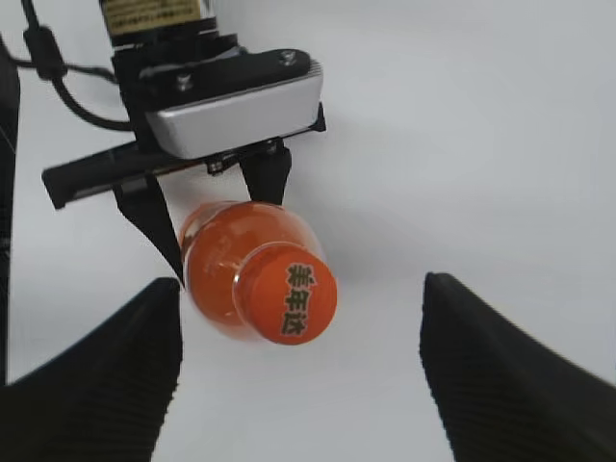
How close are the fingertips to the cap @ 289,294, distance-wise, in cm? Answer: approx. 2.2 centimetres
